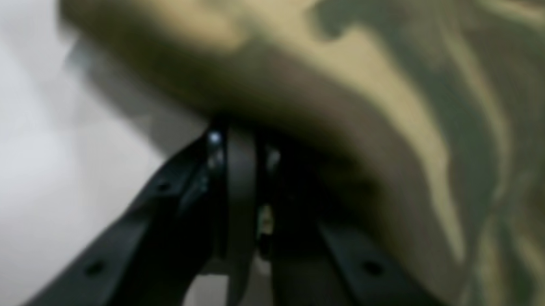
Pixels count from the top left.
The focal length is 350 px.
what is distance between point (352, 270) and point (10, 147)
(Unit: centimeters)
Just about 10.2 cm.
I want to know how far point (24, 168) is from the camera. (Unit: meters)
I'd say 0.099 m.
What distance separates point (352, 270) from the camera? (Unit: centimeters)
Estimated at 6.4 cm.
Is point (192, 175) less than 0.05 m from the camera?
no
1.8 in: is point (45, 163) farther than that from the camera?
yes
